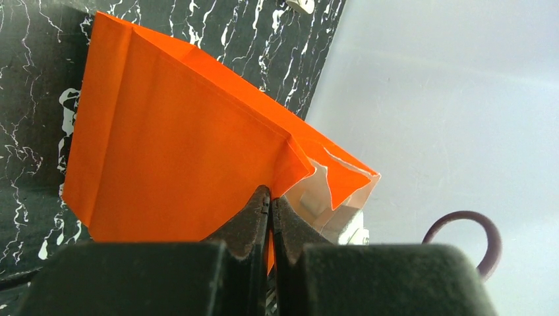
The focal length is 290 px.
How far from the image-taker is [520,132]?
551 millimetres

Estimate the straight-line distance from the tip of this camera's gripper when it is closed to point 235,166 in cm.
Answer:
3.6

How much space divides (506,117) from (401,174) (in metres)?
0.229

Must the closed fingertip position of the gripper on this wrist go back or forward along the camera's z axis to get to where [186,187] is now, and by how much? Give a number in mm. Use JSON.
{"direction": "forward", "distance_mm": 51}

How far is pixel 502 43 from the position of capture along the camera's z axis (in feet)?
1.876

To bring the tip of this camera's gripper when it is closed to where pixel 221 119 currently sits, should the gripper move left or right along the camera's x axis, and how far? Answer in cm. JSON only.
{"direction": "left", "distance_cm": 3.1}

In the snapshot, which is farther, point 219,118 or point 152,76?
point 152,76

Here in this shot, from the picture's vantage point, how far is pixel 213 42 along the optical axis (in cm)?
41.5

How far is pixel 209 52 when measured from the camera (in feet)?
1.363

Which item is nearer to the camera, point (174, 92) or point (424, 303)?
point (424, 303)

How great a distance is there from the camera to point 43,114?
279 mm

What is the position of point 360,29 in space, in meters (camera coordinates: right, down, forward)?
(0.218, -0.334, 0.719)

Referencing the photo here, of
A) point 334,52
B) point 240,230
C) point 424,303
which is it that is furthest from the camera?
point 334,52

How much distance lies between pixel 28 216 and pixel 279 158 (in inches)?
12.26

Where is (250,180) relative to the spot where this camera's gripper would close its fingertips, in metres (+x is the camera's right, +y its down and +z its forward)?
(-0.012, -0.006, 0.019)

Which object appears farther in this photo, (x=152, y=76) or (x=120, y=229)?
(x=120, y=229)

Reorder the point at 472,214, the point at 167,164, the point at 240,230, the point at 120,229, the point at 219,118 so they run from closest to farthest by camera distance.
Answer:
1. the point at 240,230
2. the point at 219,118
3. the point at 167,164
4. the point at 120,229
5. the point at 472,214

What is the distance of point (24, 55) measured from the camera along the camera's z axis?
9.93 inches

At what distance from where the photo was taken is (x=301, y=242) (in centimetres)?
8.0

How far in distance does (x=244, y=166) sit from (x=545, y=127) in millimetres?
649

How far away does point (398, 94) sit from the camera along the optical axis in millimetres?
665

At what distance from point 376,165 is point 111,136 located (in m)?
0.586

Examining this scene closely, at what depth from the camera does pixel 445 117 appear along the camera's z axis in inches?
24.18

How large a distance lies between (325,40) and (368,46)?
11.9 centimetres

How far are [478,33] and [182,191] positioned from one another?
2.275 feet

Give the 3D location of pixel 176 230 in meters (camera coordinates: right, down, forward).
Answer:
(-0.073, 0.052, 0.212)

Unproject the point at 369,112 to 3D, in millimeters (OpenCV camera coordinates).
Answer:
(233, -117, 698)
